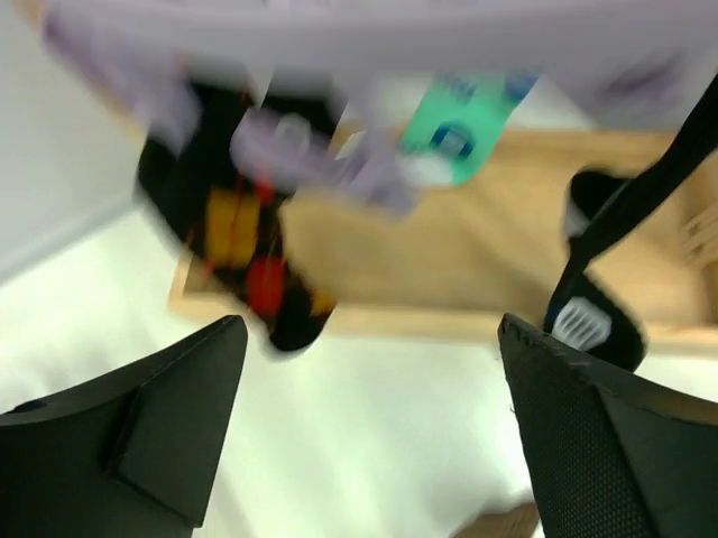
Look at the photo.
In the real scene, pixel (414, 498) and the dark sock @ (617, 334) are separated by 23.6 centimeters, point to point.
The camera sees the dark sock @ (617, 334) at a depth of 38.6 centimeters.
The Euclidean distance from pixel (469, 464) to pixel (677, 413) measures 38.0 centimeters.
